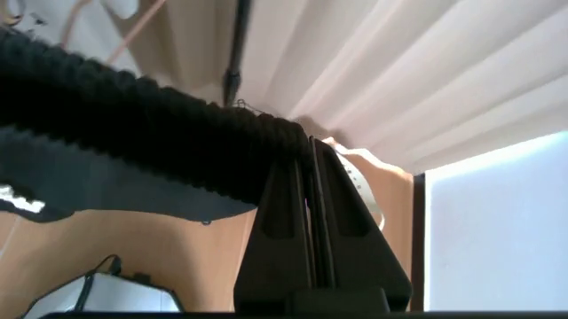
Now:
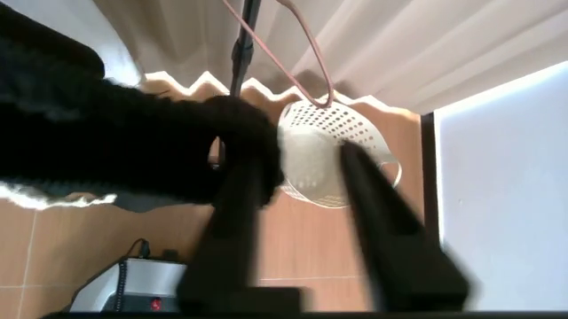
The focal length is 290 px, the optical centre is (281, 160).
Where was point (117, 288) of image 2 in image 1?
[77, 303]
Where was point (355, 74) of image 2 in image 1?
[351, 123]
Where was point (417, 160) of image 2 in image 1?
[408, 218]
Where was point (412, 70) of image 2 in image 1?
[404, 127]
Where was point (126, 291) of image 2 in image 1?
[86, 307]
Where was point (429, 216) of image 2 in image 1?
[416, 278]
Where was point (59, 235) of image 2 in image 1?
[36, 241]
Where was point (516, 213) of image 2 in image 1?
[502, 283]
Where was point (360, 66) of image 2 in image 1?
[355, 117]
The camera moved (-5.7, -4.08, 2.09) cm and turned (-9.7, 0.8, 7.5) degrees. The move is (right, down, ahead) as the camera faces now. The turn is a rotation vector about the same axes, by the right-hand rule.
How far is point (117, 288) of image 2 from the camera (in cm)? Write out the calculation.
Match in image 1: (77, 303)
Lens distortion: small
Corrected for the turn = (77, 303) rotated by (9.7, -0.8, -7.5) degrees = (102, 271)
Shift in y = 271 - 288 = -17 px
Pixels from centre = 271 - 160 = 111 px
Depth = (focal length × move down - pixels from centre × move ahead) / shift = (290 × (-4.08) - 111 × 2.09) / (-17) = (-1183.2 - 231.99) / (-17) = -1415.19 / (-17) = 83.2 cm
